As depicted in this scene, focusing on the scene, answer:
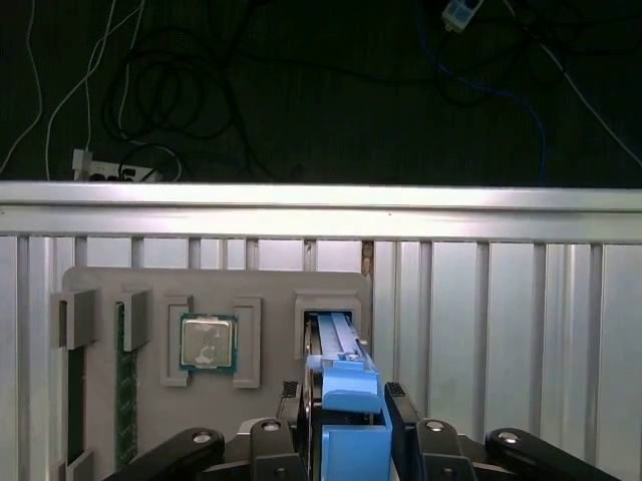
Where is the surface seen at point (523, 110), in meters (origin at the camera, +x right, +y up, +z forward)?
(0.561, 0.375, 1.092)

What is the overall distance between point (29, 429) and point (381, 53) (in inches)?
43.71

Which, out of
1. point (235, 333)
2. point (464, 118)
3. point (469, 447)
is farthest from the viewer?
point (464, 118)

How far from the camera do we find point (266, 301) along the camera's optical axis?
0.864 ft

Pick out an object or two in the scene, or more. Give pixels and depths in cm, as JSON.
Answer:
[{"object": "disk", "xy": [336, 346], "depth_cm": 16.9}, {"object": "ribbed aluminium tabletop", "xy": [483, 331], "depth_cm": 27.4}, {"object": "matt grey moulded tray", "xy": [272, 292], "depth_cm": 26.4}, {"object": "square metal-capped processor", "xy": [209, 344], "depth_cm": 25.3}, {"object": "long green memory stick", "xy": [125, 381], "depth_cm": 24.9}]

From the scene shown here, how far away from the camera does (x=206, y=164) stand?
1103mm

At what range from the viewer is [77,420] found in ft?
0.849

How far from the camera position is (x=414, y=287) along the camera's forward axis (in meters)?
0.273

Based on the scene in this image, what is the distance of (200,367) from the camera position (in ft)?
0.835

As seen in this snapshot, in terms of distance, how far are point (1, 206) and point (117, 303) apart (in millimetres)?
118

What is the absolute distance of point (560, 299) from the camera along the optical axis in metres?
0.273

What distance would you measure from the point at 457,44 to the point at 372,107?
29.3 cm

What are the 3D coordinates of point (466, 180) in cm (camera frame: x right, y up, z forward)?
(40.4, 18.0, 109.7)

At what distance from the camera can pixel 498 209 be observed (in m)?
0.271

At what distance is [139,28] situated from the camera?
1.101 m

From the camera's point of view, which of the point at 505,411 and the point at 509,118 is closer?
the point at 505,411

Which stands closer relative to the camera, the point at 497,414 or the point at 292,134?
the point at 497,414

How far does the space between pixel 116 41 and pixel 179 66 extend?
0.193 metres
